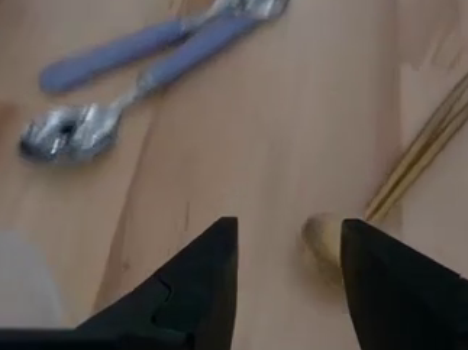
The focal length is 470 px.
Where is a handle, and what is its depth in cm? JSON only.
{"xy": [67, 73], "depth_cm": 25.9}
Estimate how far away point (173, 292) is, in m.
0.07
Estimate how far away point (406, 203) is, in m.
0.25
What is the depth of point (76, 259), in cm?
21.5
